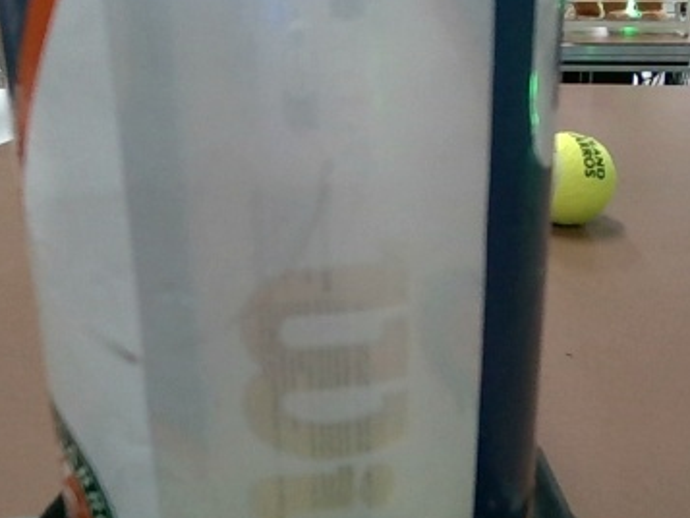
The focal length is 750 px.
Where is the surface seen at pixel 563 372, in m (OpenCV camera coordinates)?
(0.104, 0.053, 0.357)

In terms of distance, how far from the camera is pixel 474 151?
3.37 inches

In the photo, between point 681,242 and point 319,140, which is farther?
point 681,242

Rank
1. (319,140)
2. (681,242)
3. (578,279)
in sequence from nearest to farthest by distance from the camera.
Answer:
(319,140) → (578,279) → (681,242)

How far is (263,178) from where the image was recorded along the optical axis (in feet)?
0.27

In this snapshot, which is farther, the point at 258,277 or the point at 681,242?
the point at 681,242

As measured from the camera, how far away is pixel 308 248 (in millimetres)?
84

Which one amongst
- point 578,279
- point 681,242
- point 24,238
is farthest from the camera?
point 24,238

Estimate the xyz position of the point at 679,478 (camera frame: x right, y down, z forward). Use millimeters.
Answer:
(126, 83, 283)

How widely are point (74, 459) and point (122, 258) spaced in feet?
0.11

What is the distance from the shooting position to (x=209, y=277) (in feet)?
0.28

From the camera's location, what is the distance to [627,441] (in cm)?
30.4

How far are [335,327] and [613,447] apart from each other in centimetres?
25.0

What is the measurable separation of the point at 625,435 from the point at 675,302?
0.14 meters

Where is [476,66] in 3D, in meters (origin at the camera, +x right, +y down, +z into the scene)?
(0.015, -0.022, 0.083)

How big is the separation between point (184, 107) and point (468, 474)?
2.32 inches

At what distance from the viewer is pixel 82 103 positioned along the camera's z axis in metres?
0.08

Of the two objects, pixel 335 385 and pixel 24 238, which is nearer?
pixel 335 385

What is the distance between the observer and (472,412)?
0.317ft

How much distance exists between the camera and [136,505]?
0.10 m

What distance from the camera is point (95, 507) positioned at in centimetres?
10.1
